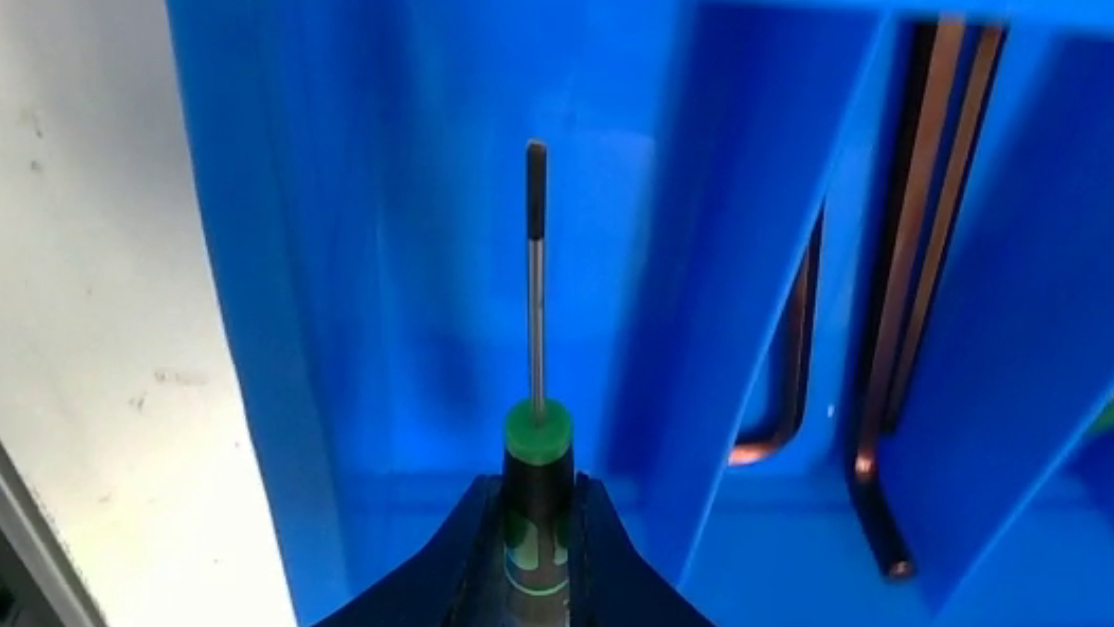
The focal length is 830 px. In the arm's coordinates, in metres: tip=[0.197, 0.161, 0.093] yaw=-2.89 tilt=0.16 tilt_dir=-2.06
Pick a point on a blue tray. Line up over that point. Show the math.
Blue tray: at (697, 32)
Spot straight below the gripper: (515, 238)
Offset right in the picture ≈ 0.039 m
Offset up in the picture ≈ 0.051 m
Picture right, in the arm's axes = (cos(yaw), sin(yaw)) = (cos(-2.89), sin(-2.89)) = (-0.969, -0.249)
Picture up, in the arm's axes = (-sin(yaw), cos(yaw)) = (0.249, -0.969)
Move = offset right * picture right + offset up * picture up = 0.039 * (-0.969, -0.249) + 0.051 * (0.249, -0.969) = (-0.025, -0.059) m
Goal = tip + move = (0.197, 0.161) + (-0.025, -0.059) = (0.172, 0.102) m
Distance to move = sqrt((-0.025)^2 + (-0.059)^2) = 0.064 m
Already lined up (within 0.02 m)? 0.064 >= 0.02, so no
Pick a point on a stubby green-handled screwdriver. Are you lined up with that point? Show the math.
Stubby green-handled screwdriver: at (538, 428)
Spot straight below the gripper: (515, 238)
Offset right in the picture ≈ 0.000 m
Offset up in the picture ≈ 0.019 m (measured parallel to the ground, though from here the point appears below the landing spot)
Picture right, in the arm's axes = (cos(yaw), sin(yaw)) = (cos(-2.89), sin(-2.89)) = (-0.969, -0.249)
Picture up, in the arm's axes = (-sin(yaw), cos(yaw)) = (0.249, -0.969)
Move = offset right * picture right + offset up * picture up = 0.000 * (-0.969, -0.249) + 0.019 * (0.249, -0.969) = (0.005, -0.018) m
Goal = tip + move = (0.197, 0.161) + (0.005, -0.018) = (0.202, 0.143) m
Distance to move = sqrt(0.005^2 + (-0.018)^2) = 0.019 m
Lined up (within 0.02 m)? 0.019 < 0.02, so yes
